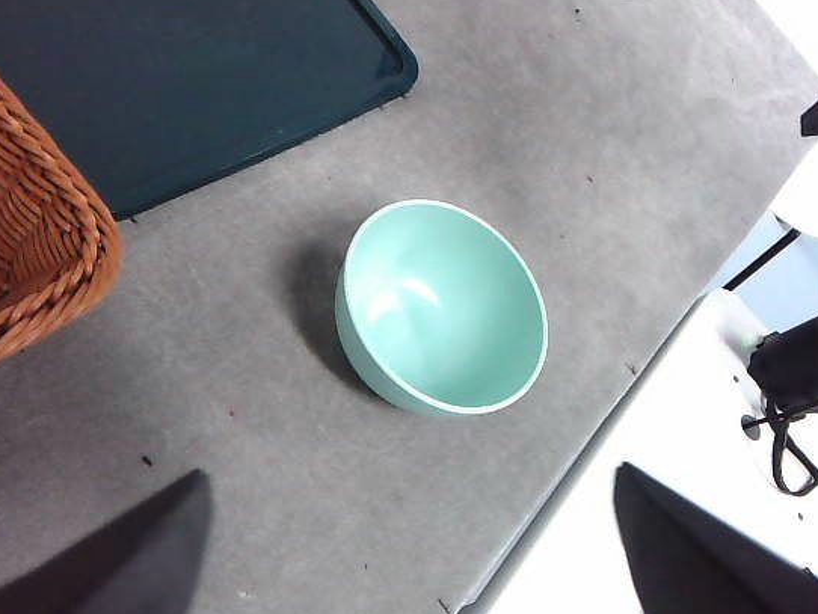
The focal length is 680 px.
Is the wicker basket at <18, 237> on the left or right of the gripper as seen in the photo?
left
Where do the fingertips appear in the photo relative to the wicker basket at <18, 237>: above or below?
below
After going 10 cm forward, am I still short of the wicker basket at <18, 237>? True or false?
true
